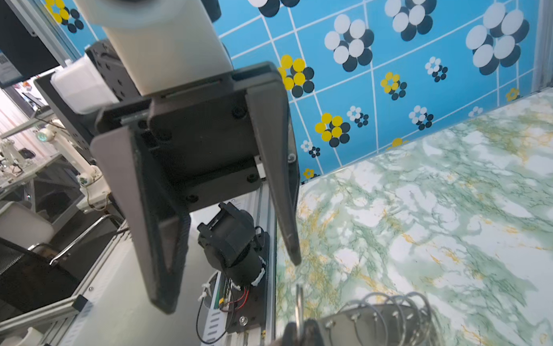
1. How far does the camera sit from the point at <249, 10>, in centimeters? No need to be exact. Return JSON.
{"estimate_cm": 59}
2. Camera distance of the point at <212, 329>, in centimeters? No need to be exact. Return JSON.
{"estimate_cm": 46}
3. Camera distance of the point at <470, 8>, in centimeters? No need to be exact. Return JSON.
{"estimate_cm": 57}
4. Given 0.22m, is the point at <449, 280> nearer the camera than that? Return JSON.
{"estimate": false}
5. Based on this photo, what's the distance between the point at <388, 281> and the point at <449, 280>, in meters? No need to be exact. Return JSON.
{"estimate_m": 0.08}
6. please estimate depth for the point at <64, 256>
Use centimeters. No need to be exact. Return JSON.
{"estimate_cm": 139}
